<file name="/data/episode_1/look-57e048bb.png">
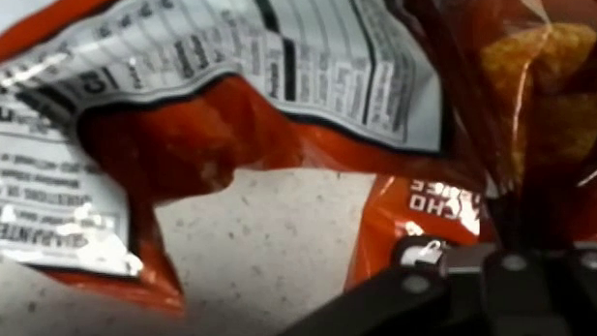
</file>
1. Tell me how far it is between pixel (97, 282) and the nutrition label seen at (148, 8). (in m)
0.058 m
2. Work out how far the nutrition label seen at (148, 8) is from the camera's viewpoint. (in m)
0.131 m
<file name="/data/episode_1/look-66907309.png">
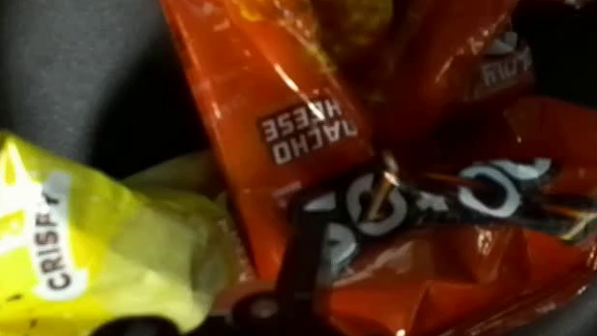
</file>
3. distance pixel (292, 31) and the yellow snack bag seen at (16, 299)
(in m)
0.076 m
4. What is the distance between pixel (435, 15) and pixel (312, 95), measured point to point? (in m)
0.037 m
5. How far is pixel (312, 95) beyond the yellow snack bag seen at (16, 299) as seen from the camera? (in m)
0.021 m
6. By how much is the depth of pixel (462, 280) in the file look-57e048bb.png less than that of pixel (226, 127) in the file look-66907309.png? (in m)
0.032 m
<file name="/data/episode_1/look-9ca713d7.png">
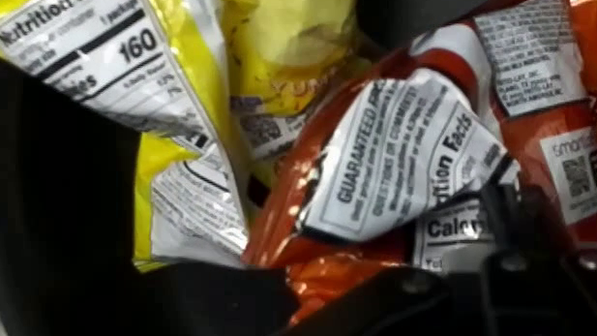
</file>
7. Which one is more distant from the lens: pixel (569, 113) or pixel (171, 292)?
pixel (171, 292)
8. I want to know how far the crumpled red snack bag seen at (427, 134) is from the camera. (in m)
0.166 m
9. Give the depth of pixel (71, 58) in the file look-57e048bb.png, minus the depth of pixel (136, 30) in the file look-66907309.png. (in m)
-0.071 m
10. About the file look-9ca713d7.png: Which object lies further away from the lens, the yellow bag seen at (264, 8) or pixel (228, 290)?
pixel (228, 290)
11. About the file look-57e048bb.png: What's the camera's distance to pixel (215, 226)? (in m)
0.209 m
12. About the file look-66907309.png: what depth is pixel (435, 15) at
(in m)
0.166 m
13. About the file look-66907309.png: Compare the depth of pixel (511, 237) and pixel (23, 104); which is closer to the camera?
pixel (511, 237)
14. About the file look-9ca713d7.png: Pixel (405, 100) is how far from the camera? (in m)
0.167 m
